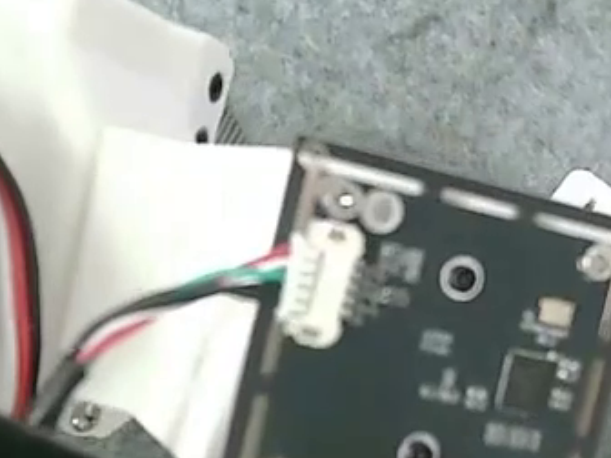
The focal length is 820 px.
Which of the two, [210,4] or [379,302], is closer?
[379,302]

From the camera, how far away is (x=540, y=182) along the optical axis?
0.221 metres

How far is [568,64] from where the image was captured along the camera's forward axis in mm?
225

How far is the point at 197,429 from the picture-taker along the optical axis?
94 millimetres

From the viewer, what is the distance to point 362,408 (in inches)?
3.65

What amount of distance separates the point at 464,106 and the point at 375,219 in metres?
0.142

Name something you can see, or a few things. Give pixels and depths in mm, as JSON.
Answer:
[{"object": "circuit board", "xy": [428, 353], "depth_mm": 94}]

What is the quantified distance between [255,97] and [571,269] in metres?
0.152

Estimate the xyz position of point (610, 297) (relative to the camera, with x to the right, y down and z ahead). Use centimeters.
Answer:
(3.5, 0.8, 9.3)

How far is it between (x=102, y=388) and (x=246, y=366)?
0.021m

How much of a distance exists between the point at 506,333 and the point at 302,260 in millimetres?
25

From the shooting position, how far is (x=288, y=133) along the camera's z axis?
0.230 m

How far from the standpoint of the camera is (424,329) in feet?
0.308

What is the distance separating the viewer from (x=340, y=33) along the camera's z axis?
9.18 inches

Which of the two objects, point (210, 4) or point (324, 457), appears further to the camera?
point (210, 4)

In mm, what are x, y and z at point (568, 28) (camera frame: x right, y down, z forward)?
(72, -55, 227)

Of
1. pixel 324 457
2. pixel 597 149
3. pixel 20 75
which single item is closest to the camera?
pixel 324 457

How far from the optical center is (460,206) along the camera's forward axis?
94 millimetres
